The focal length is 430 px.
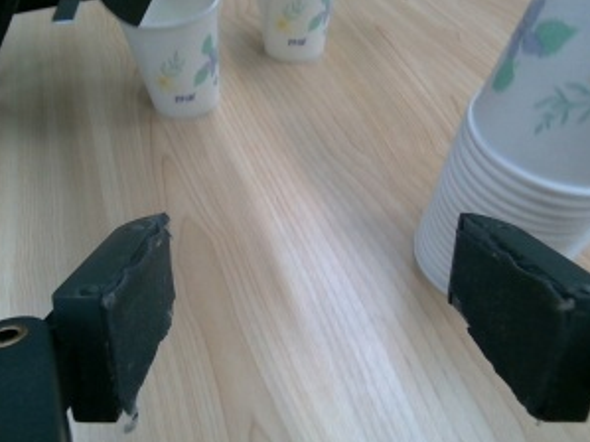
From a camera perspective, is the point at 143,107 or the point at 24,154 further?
the point at 143,107

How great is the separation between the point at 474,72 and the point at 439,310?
23.0 centimetres

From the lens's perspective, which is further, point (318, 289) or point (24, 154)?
point (24, 154)

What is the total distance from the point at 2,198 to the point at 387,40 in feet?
1.100

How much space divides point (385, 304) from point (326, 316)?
33 millimetres

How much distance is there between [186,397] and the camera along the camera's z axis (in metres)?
0.203

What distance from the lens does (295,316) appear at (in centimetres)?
22.9

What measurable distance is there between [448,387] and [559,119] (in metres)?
0.131

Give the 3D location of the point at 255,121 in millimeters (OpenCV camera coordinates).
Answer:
(-30, -75, 322)

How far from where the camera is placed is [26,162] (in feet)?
0.967

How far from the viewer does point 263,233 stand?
0.855 feet

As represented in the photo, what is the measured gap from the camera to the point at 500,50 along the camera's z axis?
38.3cm

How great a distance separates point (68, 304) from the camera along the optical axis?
6.0 cm

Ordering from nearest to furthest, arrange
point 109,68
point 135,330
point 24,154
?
point 135,330 < point 24,154 < point 109,68

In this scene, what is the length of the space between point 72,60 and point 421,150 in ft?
1.008

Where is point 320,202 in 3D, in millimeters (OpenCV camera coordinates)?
(16, -12, 276)

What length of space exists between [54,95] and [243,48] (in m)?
0.164

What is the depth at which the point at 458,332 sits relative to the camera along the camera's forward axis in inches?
8.86

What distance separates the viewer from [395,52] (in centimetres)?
38.0

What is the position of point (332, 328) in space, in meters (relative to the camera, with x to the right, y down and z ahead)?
(0.019, 0.056, 0.225)

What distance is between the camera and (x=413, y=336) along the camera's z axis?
0.223 meters

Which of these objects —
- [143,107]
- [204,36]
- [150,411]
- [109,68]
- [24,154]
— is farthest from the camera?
[109,68]

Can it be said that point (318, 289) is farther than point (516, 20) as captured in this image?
No
